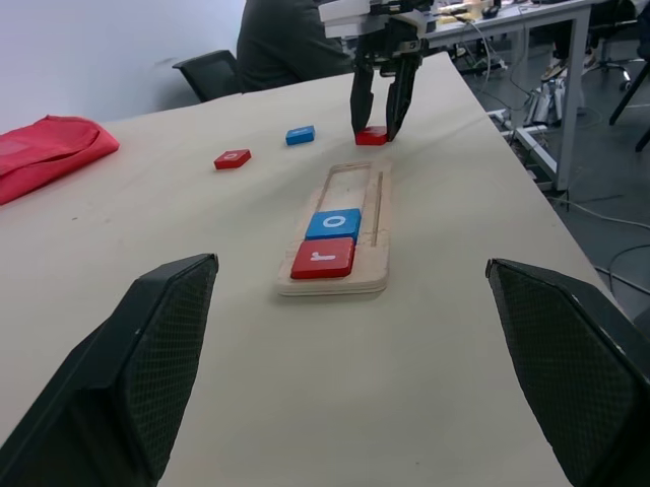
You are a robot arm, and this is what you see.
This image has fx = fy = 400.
1. Quick one: depth of the point at column 396, row 62? (in inches) Digits only.
13.5
2. Looking at this photo, is the point at column 195, row 266 or the point at column 157, row 193 farther from where the picture was taken?
point at column 157, row 193
3. What is the range offset of the point at column 328, row 129 behind the point at column 434, row 193? (in inches) Digits only.
7.0
4. Give me the depth of the point at column 388, row 286. (in inches) Digits only.
8.1
5. 1.5in: is the point at column 582, row 312 farther than that from the camera? Write 1 for yes and 0 for no.
1
6. If you measured straight from the point at column 157, row 193 to the point at column 396, row 62 with a ruler, what would you get? (in inches) Digits only.
10.4
